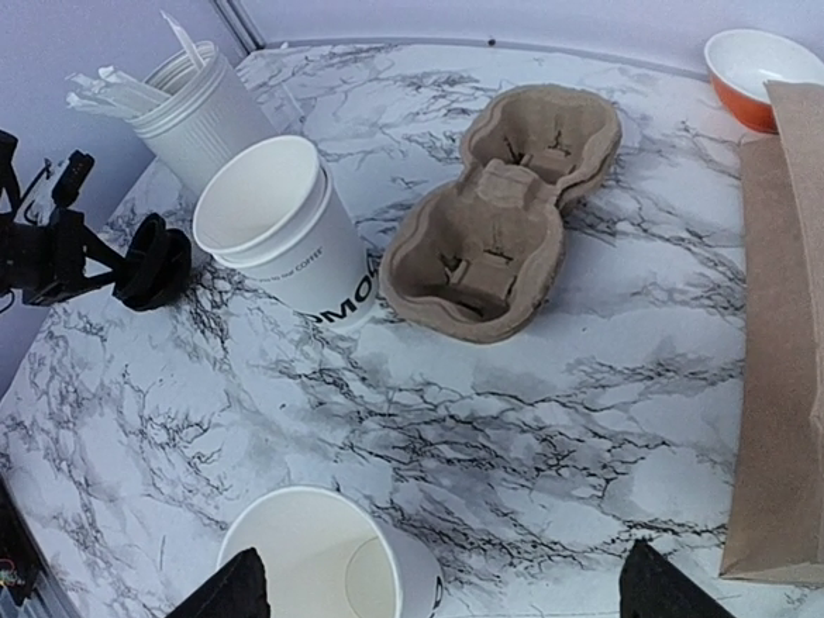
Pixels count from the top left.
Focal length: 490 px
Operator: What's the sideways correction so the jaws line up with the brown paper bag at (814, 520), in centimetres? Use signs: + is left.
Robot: -12.8
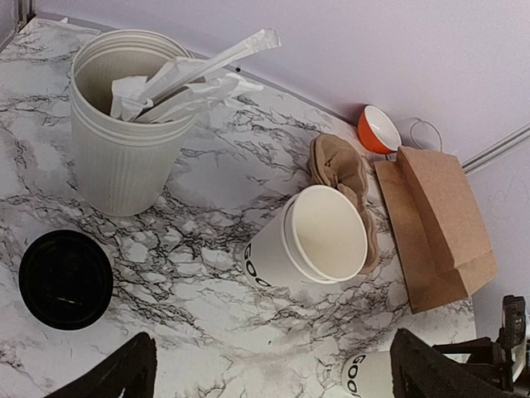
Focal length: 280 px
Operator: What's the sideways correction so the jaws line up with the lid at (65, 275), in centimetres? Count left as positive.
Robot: 19.1
